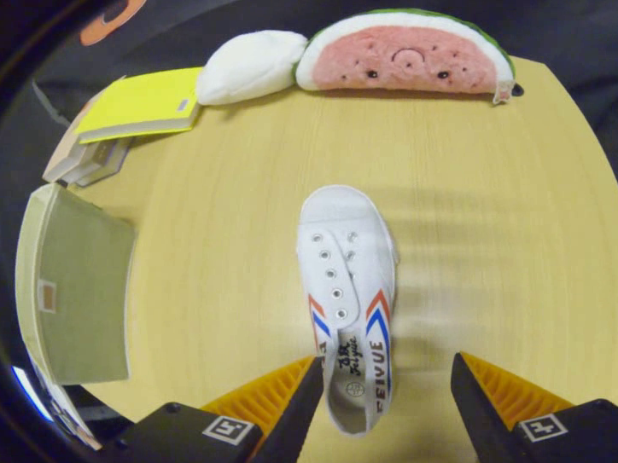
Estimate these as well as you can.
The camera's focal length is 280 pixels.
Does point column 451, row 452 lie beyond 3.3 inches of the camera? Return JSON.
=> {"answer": true}
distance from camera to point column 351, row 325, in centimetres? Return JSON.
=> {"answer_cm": 19.4}
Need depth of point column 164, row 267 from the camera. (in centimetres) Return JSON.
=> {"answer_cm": 32.8}
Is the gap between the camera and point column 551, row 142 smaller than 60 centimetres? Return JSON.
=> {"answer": true}
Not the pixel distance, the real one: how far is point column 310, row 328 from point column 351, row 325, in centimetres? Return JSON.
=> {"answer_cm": 6.6}
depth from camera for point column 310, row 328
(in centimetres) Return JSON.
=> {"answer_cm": 24.7}
